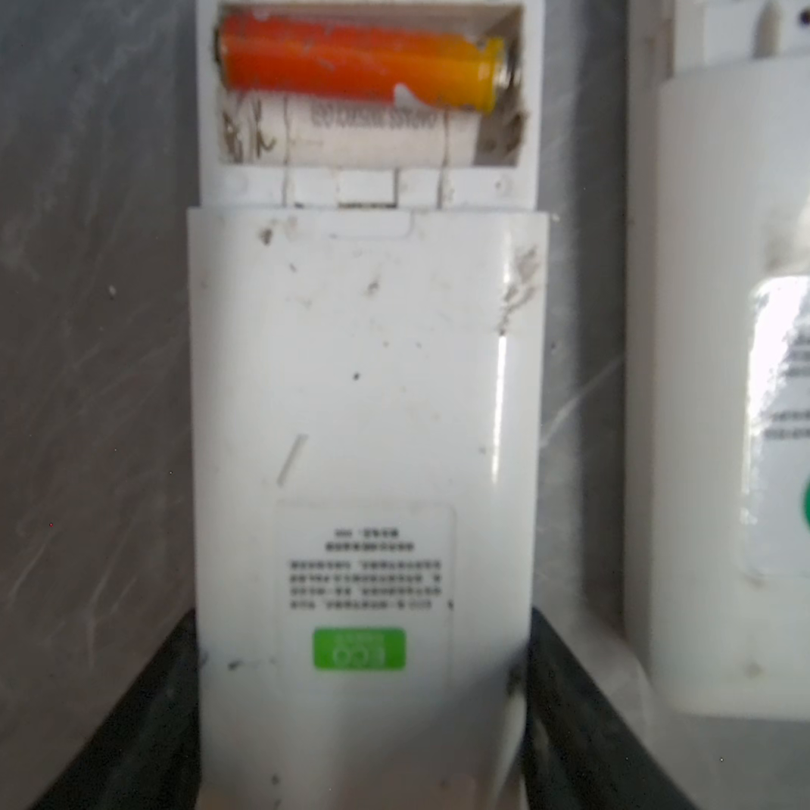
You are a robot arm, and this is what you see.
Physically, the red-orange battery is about 4.5 cm in length.
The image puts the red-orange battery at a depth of 7.5 cm.
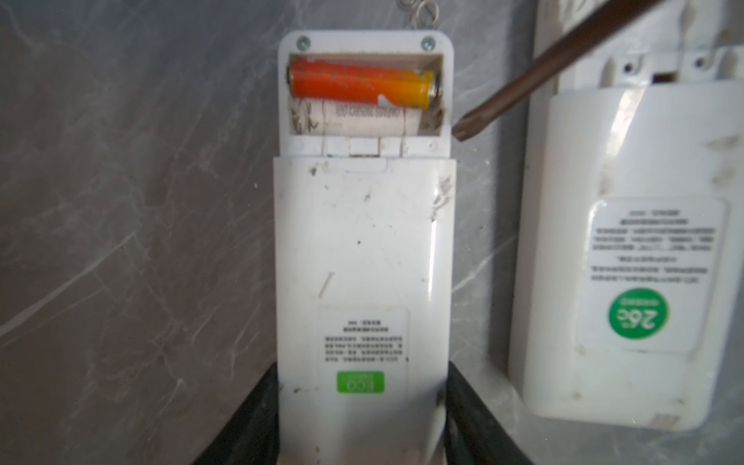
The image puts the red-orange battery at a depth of 7.5 cm.
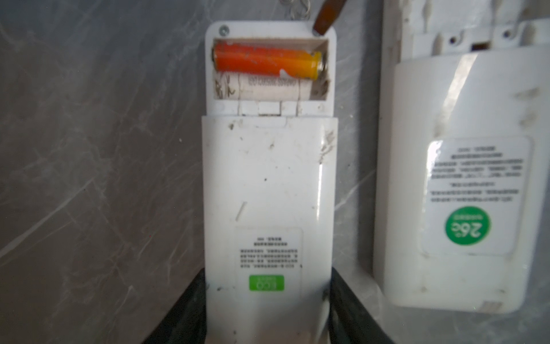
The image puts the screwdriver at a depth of 7.2 cm.
